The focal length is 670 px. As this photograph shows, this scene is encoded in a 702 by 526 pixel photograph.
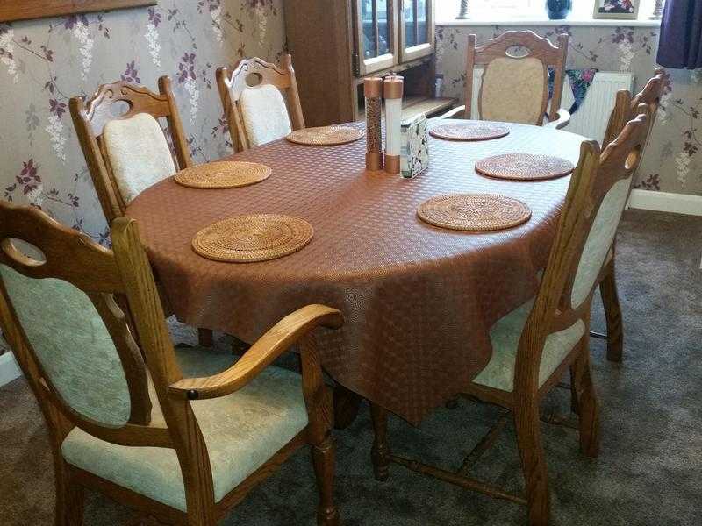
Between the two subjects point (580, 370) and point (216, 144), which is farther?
point (216, 144)

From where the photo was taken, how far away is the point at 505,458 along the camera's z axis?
180 centimetres

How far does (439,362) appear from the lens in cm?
135

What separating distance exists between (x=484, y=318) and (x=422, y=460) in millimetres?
606

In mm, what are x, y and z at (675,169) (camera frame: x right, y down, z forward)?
(1656, -477, 3438)

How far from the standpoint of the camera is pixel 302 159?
2119 millimetres

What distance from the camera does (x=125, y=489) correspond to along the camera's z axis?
1222 mm

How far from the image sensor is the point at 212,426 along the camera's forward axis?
49.3 inches

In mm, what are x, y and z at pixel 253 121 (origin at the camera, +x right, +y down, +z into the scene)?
(-357, -517, 2455)

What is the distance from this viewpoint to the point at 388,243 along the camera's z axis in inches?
55.8

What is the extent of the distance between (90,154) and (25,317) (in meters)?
0.86

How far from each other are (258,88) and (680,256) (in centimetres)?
196

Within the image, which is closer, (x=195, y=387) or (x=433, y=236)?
(x=195, y=387)

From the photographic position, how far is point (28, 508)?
1.71 metres

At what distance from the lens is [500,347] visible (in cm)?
149

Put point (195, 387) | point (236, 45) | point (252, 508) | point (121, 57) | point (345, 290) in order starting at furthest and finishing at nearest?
1. point (236, 45)
2. point (121, 57)
3. point (252, 508)
4. point (345, 290)
5. point (195, 387)

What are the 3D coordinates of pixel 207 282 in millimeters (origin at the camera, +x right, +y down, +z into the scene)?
(-286, 39, 1344)

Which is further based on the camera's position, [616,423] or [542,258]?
[616,423]

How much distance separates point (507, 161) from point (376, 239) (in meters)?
0.68

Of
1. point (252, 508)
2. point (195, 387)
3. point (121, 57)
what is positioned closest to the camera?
point (195, 387)

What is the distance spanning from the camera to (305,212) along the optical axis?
5.35 feet

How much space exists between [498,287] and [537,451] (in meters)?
0.38

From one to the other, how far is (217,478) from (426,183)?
0.97 m
